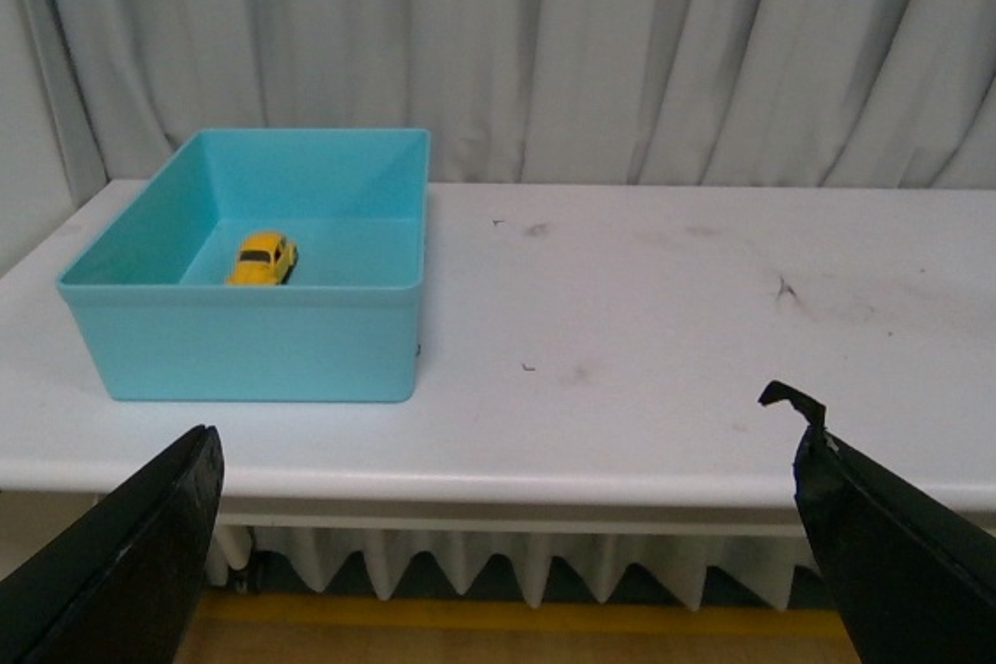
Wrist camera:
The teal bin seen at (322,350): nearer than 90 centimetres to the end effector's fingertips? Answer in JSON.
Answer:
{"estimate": true}
